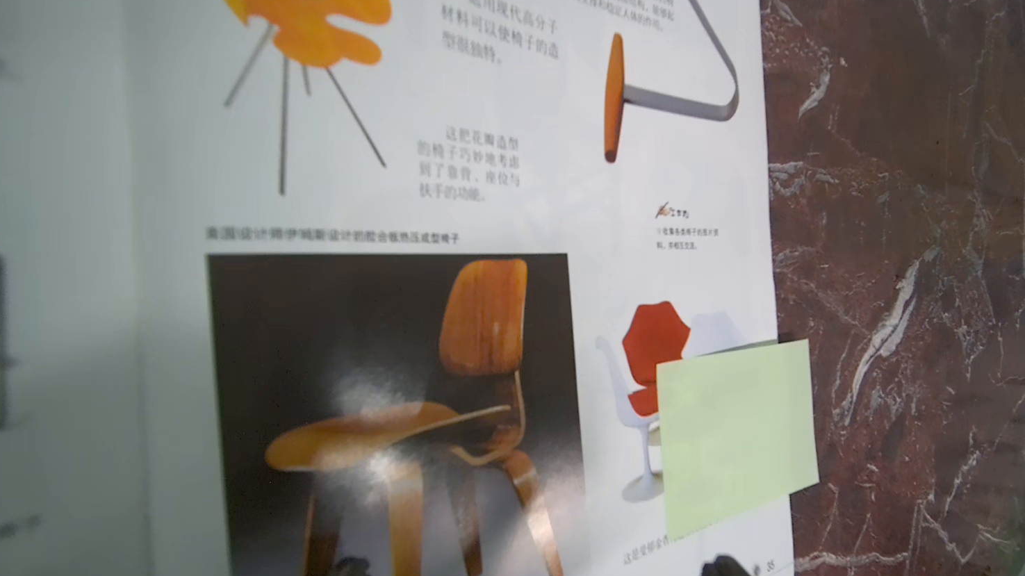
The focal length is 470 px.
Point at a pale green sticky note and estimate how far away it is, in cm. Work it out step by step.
Location: (737, 397)
Edges: (730, 351), (743, 511)
Span in the image = sqrt((743 - 730)^2 + (511 - 351)^2) = 161 px
Physical span ≈ 5.2 cm
Depth = focal length * physical span / span in the image = 470 * 5.2 / 161 = 15.2 cm
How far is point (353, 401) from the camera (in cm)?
9.7
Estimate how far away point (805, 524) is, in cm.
18.3
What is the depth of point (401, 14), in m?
0.105
